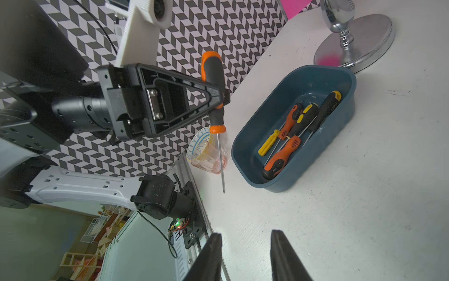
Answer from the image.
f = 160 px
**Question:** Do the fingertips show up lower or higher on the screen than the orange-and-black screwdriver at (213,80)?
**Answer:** Lower

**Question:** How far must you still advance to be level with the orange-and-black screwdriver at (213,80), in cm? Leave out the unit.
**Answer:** 10.7

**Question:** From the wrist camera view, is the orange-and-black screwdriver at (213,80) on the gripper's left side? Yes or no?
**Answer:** Yes

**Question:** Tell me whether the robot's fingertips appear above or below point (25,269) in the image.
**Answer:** Above

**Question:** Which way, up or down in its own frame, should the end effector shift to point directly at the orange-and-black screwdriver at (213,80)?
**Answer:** up

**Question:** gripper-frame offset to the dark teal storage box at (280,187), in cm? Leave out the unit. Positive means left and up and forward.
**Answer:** (-7.0, -9.0, 14.8)

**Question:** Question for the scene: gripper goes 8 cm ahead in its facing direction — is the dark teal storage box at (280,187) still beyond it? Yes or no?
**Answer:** Yes

